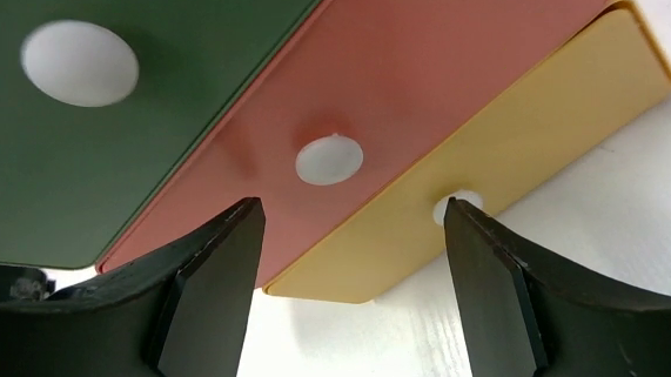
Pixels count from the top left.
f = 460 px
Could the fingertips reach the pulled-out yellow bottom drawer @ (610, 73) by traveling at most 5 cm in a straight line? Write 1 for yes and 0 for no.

0

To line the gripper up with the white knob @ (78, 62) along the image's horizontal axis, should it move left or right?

left

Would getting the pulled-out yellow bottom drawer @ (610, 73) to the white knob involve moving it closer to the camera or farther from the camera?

closer

